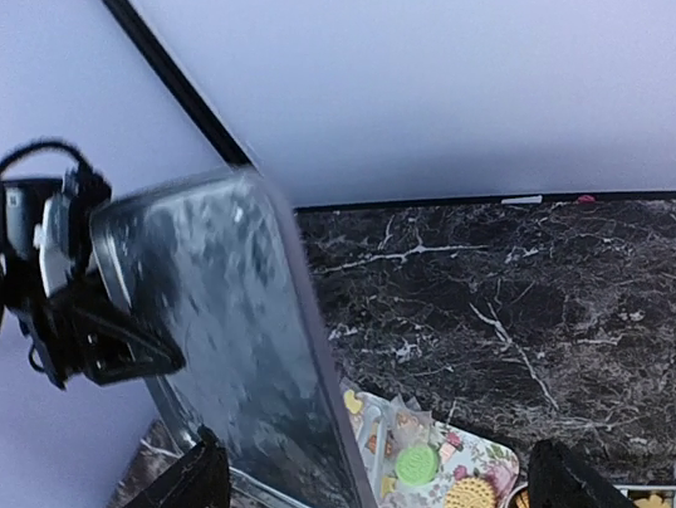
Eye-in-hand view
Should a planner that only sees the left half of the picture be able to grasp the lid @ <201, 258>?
yes
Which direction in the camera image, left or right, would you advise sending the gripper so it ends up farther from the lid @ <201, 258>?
right
